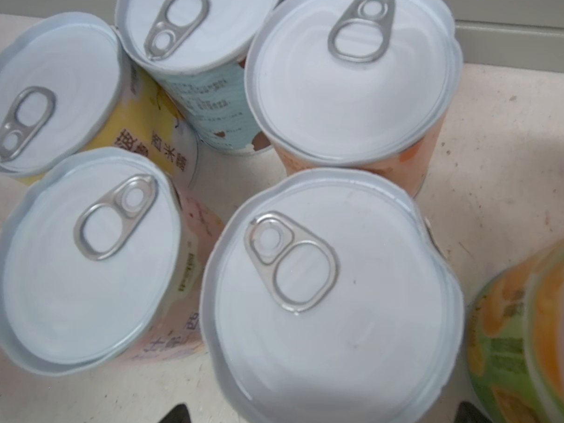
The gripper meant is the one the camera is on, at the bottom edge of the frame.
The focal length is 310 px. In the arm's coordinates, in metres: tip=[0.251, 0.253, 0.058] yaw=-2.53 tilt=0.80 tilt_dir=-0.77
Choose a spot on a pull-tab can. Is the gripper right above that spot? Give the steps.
Pull-tab can: pixel (107, 240)
Going straight down, the gripper lands at: (313, 420)
Error right in the image ≈ -0.071 m
Error up in the image ≈ 0.054 m
Image right, in the arm's axes = (cos(yaw), sin(yaw)) = (cos(-2.53), sin(-2.53)) = (-0.819, -0.574)
Image up, in the arm's axes = (-sin(yaw), cos(yaw)) = (0.574, -0.819)
Move = error right × image right + error up × image up = -0.071 × (-0.819, -0.574) + 0.054 × (0.574, -0.819) = (0.089, -0.003) m
Target = tip + move = (0.251, 0.253) + (0.089, -0.003) = (0.340, 0.250) m
Distance to move = √(0.089² + (-0.003)²) = 0.089 m
Lined up (within 0.02 m)? 0.089 ≥ 0.02, so no
